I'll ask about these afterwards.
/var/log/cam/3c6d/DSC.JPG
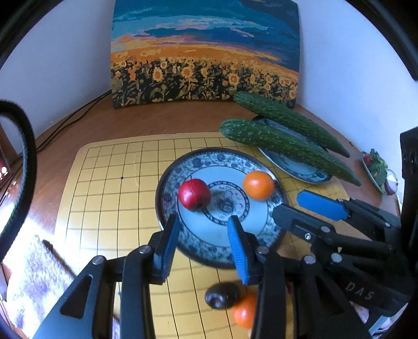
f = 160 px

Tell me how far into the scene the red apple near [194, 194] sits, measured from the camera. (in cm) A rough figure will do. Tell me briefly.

Roughly 15cm.

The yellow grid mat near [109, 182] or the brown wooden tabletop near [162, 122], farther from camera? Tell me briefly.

It's the brown wooden tabletop.

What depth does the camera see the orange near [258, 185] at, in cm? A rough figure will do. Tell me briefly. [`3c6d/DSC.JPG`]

I'd estimate 16cm.

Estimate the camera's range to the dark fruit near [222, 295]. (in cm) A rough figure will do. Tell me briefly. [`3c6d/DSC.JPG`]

It's 10cm away.

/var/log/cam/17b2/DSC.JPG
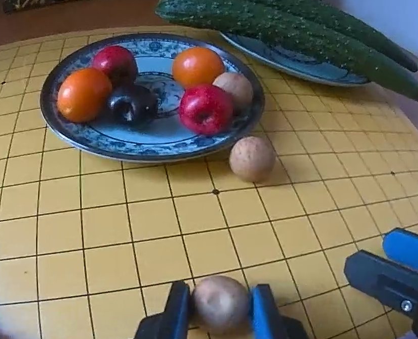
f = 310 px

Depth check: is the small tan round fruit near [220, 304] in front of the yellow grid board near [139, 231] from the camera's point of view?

yes

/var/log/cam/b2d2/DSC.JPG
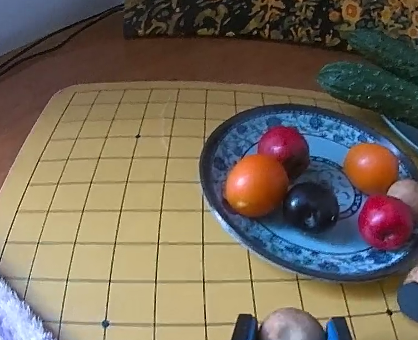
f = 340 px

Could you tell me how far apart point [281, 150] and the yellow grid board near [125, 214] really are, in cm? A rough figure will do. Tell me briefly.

My estimate is 9cm.

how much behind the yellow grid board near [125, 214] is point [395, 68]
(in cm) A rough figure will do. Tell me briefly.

Roughly 11cm farther from the camera.

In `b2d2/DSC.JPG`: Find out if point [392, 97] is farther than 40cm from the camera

no

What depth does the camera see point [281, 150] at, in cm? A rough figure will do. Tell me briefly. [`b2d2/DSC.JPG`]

19cm or so.

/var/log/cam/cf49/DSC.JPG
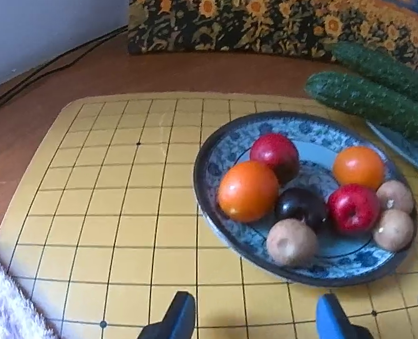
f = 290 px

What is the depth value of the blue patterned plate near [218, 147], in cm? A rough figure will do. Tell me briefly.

About 20cm from the camera.

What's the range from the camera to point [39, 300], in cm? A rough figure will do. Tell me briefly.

I'd say 13cm.

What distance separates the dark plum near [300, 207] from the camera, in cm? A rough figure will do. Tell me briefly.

The depth is 14cm.

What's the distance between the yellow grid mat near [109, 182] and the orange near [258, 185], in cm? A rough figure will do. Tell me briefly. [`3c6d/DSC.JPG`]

Around 17cm.

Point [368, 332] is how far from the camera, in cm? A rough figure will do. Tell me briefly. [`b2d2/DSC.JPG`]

Around 14cm.

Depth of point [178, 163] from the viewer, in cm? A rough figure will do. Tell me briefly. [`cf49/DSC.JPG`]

It's 20cm away.

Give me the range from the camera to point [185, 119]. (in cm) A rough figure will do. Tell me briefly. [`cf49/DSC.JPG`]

The camera is 24cm from point [185, 119].

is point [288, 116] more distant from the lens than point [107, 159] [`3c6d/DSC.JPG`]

yes

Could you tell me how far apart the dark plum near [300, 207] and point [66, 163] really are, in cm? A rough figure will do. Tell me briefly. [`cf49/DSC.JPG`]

Around 17cm, point to point.

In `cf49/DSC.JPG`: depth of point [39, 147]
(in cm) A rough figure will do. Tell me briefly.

It's 22cm away.

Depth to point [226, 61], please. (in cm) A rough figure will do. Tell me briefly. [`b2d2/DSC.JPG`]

Around 34cm.

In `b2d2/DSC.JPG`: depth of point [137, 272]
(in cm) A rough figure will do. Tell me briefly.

Approximately 16cm.

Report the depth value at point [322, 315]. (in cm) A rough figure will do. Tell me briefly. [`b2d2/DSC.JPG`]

About 15cm from the camera.

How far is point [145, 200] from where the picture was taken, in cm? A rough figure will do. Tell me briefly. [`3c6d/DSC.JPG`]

Maybe 17cm.

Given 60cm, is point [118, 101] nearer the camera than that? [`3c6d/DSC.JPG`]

yes

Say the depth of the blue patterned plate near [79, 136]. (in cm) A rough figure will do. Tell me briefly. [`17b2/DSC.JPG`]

It's roughly 16cm from the lens.

